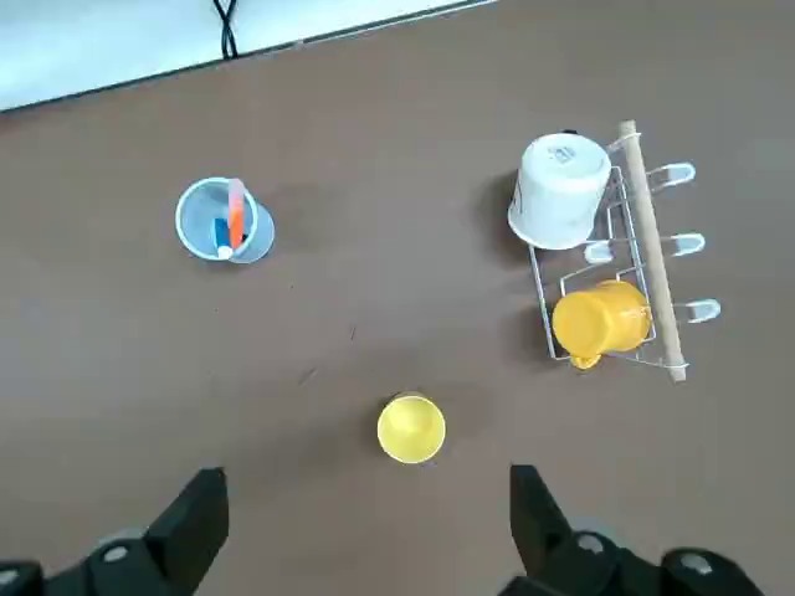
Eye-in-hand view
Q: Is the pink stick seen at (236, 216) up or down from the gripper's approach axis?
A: Up.
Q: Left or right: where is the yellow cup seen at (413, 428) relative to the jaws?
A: Right.
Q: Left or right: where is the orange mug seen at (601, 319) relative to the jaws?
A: Right.
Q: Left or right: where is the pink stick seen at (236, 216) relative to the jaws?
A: Left.
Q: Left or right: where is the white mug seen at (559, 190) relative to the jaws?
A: Right.
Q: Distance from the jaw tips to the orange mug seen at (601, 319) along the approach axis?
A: Approx. 0.305 metres.
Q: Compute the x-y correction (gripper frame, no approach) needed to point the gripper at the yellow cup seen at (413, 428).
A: Right by 0.024 metres, down by 0.149 metres.
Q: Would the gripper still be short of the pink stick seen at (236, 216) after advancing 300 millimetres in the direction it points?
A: Yes.
